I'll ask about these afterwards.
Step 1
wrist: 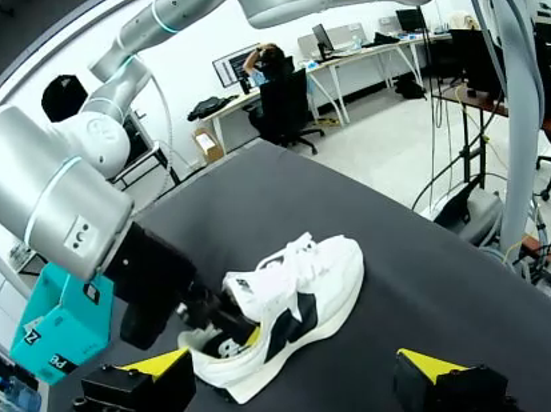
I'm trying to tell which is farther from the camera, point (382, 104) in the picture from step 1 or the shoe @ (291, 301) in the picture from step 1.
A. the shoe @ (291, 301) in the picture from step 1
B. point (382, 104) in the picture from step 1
B. point (382, 104) in the picture from step 1
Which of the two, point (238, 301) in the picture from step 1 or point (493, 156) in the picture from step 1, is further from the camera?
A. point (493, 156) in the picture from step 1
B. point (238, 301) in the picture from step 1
A. point (493, 156) in the picture from step 1
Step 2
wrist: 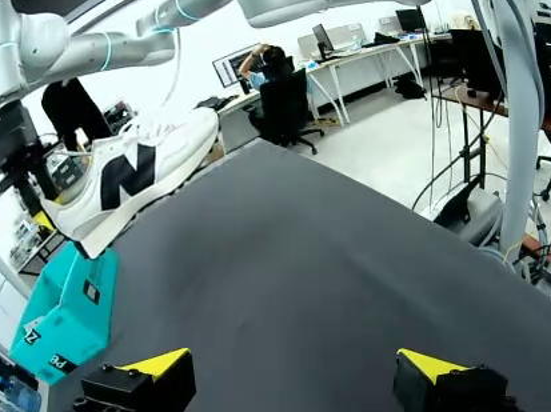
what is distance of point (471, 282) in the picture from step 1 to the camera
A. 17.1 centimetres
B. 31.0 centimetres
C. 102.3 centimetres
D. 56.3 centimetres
B. 31.0 centimetres
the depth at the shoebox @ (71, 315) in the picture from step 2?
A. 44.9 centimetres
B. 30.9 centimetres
A. 44.9 centimetres
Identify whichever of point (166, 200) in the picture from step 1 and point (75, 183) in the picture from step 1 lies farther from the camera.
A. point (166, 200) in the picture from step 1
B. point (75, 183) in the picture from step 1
A. point (166, 200) in the picture from step 1
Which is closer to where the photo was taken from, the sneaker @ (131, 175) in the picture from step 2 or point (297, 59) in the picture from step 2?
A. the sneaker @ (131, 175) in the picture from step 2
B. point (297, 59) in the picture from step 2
A. the sneaker @ (131, 175) in the picture from step 2
